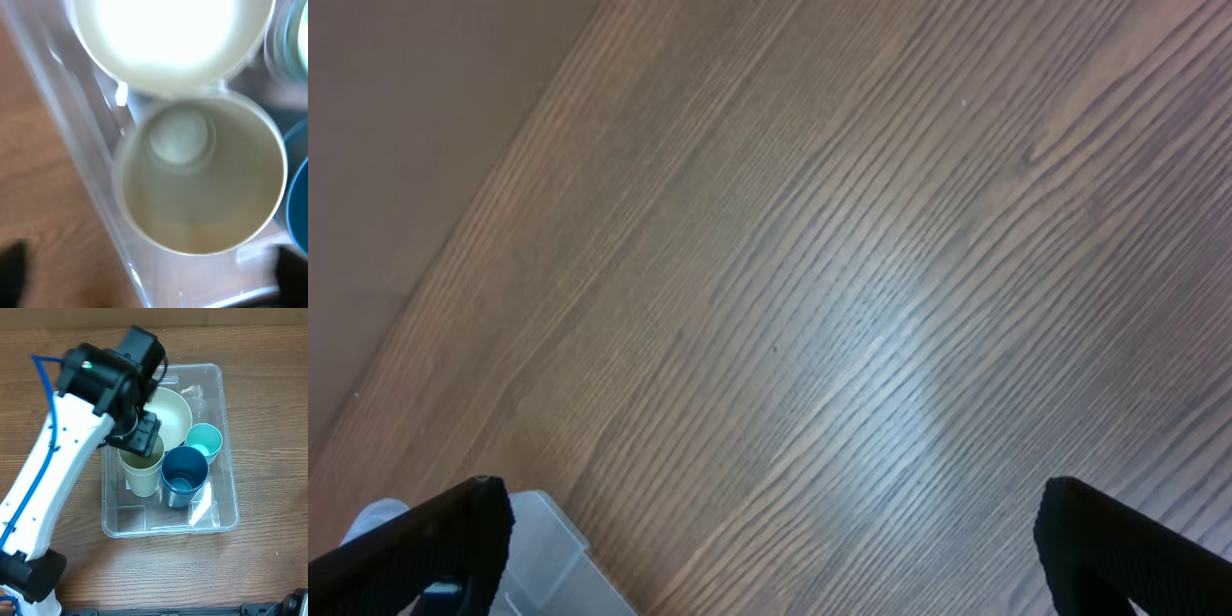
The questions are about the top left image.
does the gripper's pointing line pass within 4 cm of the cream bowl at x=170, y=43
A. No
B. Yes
A.
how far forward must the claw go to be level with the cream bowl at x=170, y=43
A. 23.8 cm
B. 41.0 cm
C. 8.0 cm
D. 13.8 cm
A.
